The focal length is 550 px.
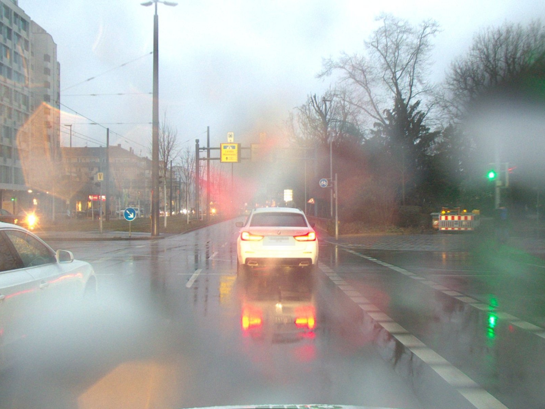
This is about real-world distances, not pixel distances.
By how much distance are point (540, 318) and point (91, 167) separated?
26361 mm

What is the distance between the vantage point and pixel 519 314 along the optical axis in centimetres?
781

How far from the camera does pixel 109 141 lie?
3006 centimetres

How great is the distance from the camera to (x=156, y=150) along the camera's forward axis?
2982 cm

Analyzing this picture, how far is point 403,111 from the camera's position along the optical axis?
4576 cm

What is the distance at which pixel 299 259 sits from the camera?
37.4ft

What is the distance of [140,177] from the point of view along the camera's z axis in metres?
26.3

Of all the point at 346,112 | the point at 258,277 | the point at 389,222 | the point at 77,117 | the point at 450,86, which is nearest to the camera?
the point at 258,277

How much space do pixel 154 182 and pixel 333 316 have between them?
17.0m

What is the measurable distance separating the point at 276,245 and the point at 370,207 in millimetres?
24846

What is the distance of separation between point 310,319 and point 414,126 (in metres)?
36.0

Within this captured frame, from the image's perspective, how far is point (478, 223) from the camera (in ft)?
114

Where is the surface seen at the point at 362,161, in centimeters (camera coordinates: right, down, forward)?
(668, -303, 4059)

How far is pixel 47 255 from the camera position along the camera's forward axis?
17.4 ft

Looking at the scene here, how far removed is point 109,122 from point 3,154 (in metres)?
58.0

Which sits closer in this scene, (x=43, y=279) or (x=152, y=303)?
(x=43, y=279)

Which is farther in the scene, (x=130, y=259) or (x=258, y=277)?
(x=130, y=259)

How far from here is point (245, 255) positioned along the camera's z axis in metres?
11.5

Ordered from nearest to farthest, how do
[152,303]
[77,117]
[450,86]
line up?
1. [152,303]
2. [77,117]
3. [450,86]

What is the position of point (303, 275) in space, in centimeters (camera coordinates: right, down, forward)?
(64, 140, 1135)

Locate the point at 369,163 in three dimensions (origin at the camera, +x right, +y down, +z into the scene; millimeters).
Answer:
(7220, -2931, 41000)

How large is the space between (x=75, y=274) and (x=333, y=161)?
3852cm

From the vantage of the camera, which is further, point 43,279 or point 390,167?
point 390,167
